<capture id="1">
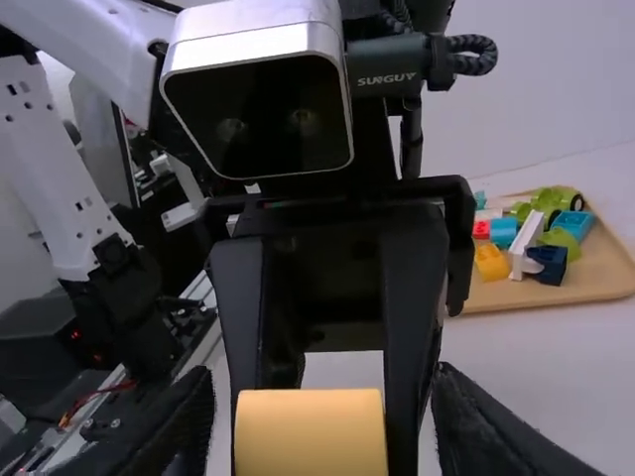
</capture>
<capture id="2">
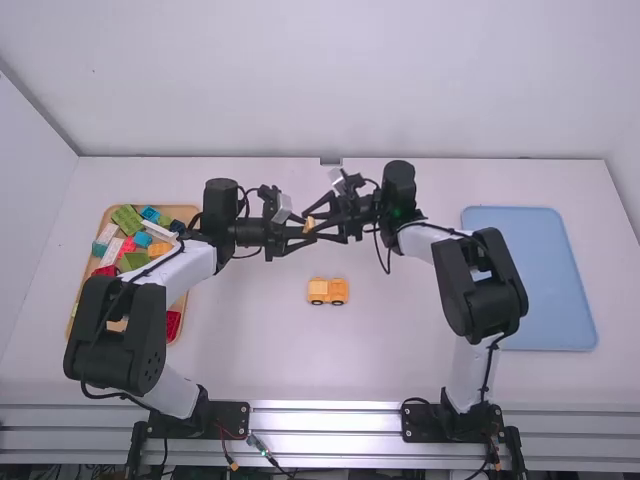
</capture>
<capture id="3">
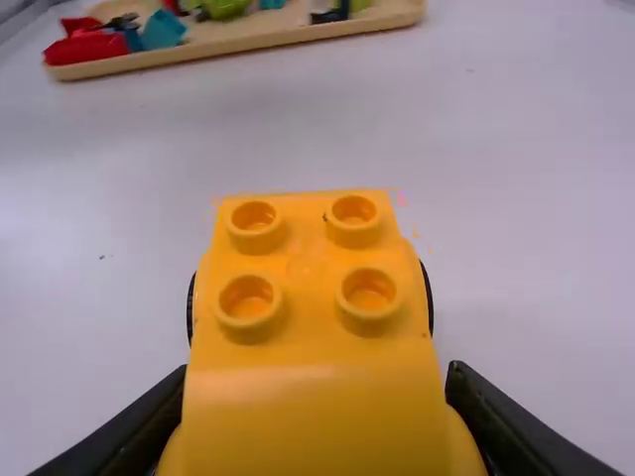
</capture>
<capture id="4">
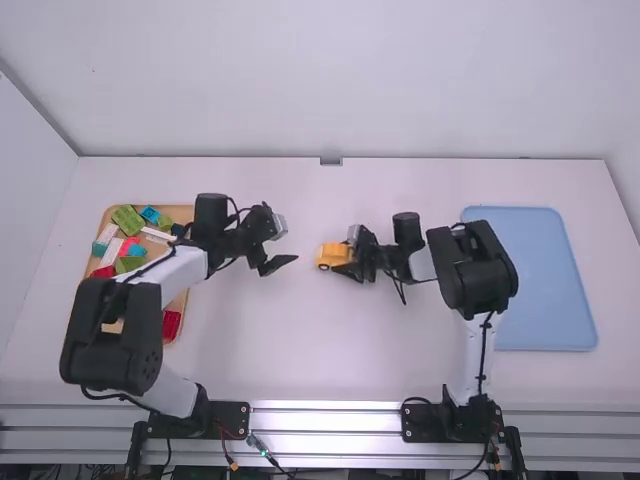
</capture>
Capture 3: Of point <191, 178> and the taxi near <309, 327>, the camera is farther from point <191, 178>.
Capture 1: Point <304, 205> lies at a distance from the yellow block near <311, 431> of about 7.6 centimeters.
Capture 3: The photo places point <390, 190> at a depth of 20.6 centimeters.
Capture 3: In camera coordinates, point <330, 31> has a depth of 37.2 centimeters.
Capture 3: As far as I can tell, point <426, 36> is 36.2 centimeters from the camera.
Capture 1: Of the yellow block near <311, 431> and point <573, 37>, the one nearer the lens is the yellow block near <311, 431>.
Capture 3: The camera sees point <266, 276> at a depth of 6.2 centimeters.
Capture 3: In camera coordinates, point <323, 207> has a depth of 7.9 centimeters.
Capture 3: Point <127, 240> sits 20.1 centimeters from the camera.
